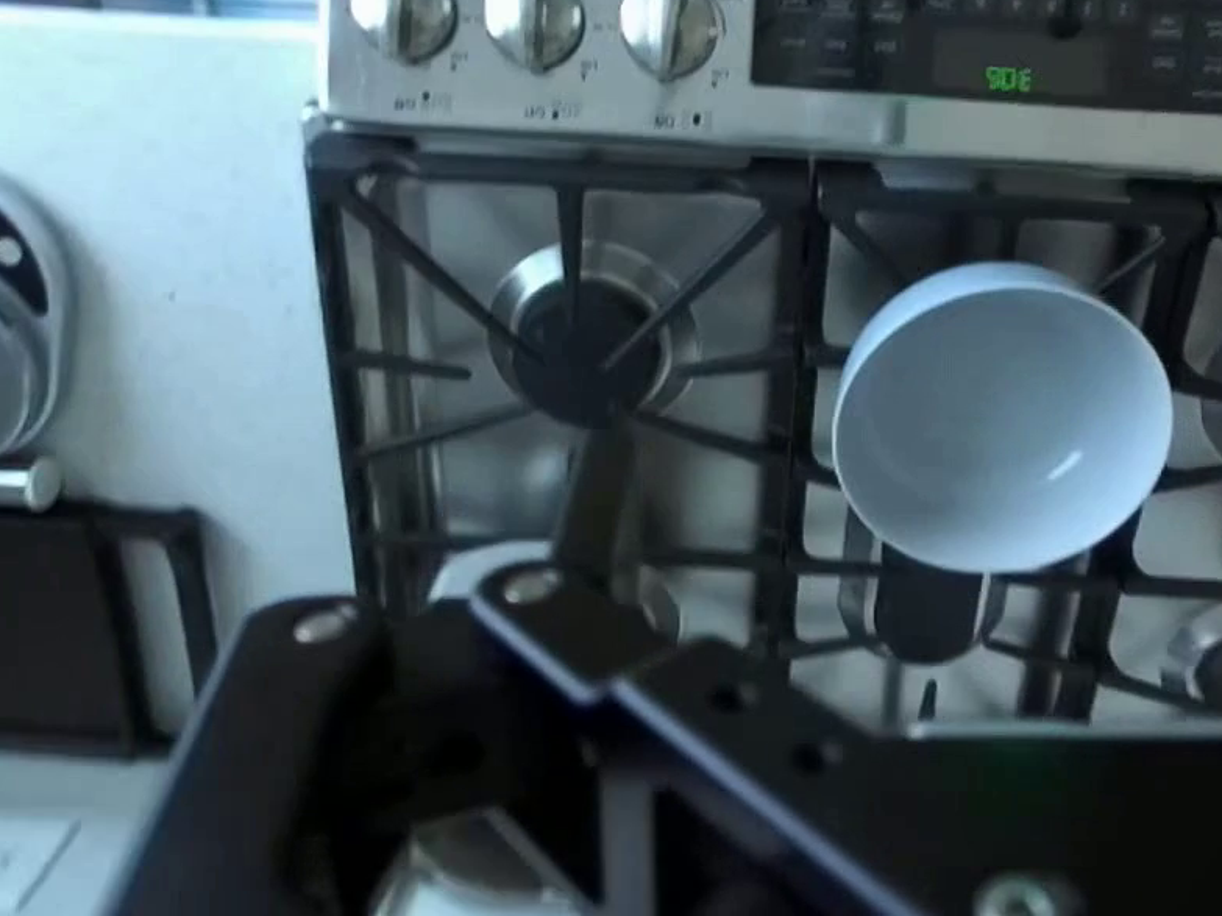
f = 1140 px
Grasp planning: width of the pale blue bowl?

I'd say 169mm.

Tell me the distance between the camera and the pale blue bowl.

Close to 608mm.

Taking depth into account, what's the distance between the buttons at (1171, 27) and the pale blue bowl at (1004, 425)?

Roughly 219mm.

